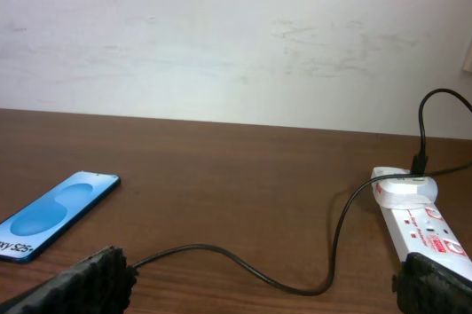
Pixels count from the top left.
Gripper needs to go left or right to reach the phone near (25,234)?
Confirmed: left.
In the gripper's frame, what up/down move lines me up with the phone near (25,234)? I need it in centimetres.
It's 13.5 centimetres down.
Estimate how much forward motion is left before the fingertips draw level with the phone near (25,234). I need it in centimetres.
17.7 centimetres in the pointing direction.
